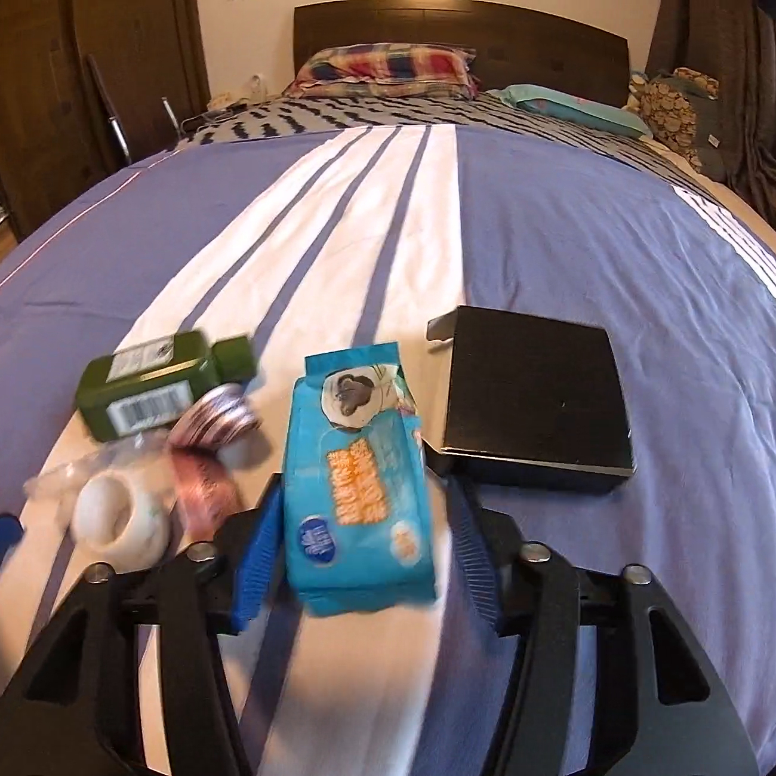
If the white tape roll were tagged 'small' and the black box at pixel (x=536, y=413) tagged 'large', would the tags be wrong?
No.
If the robot clears objects from right to left in the image, which does it pick first, the blue snack wrapper or the white tape roll?
The blue snack wrapper.
Which way would you flick the white tape roll, right or left from the camera's view, to widen its gap to the blue snack wrapper?
Left.
If a slot were cut just big enough for the white tape roll to pass through lying flat, could the black box at pixel (x=536, y=413) also pass through it?
No.
